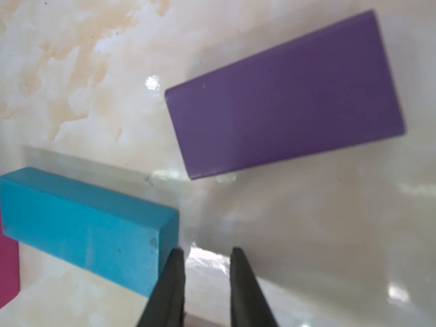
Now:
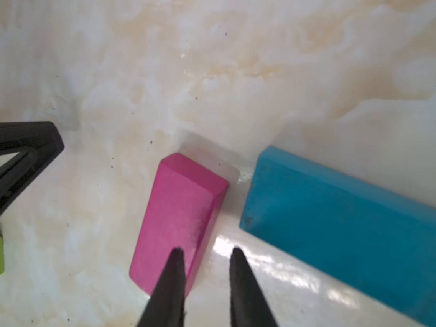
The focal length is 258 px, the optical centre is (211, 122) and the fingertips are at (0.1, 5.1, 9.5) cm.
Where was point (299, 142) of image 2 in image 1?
[41, 160]
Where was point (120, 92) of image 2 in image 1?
out of view
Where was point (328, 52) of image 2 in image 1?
[37, 94]
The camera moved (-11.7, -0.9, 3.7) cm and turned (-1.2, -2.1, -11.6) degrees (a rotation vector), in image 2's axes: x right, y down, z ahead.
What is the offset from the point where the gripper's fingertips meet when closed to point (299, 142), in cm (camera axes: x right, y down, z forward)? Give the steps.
Same point in image 1: (41, 160)
Lens distortion: small
Without the rotation = (41, 160) rotated by (1.2, 2.1, 11.6) degrees = (51, 121)
Disparity in x = 51 - 299 = -248 px
Pixels from centre = 51 - 211 = -160 px
Depth = (focal length · move right - pixels from centre · move ahead) / disparity = (258 · (-11.7) - (-160) · 3.7) / (-248) = (-3018.6 - (-592)) / (-248) = -2426.6 / (-248) = 9.8 cm
Right of the camera = (x - centre x) · depth / focal length = (299 - 211) · 9.8 / 258 = 3.3 cm
Down from the camera = (y - centre y) · depth / focal length = (142 - 122) · 9.8 / 258 = 0.8 cm
From the fingertips = (right, down, depth) - fingertips = (3.3, 0.8, 9.8) - (0.1, 5.1, 9.5) = (3.2, -4.3, 0.3) cm
Between the fingers? no
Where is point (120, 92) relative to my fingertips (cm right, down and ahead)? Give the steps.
Same point in image 1: out of view, so can't triangulate
Estimated depth ≈ 13.3 cm
Right of the camera = (x - centre x) · depth / focal length = (120 - 211) · 13.3 / 258 = -4.7 cm
Down from the camera = (y - centre y) · depth / focal length = (92 - 122) · 13.3 / 258 = -1.5 cm
From the fingertips = (right, down, depth) - fingertips = (-4.7, -1.5, 13.3) - (0.1, 5.1, 9.5) = (-4.8, -6.6, 3.8) cm
Between the fingers? no
